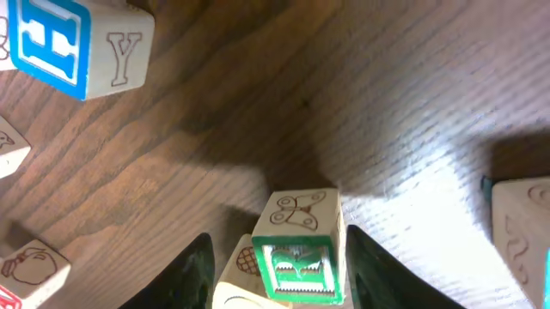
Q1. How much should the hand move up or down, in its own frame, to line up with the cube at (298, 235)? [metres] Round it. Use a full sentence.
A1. In the end effector frame, the vertical misalignment between the approach axis and the cube at (298, 235) is 0.01 metres up.

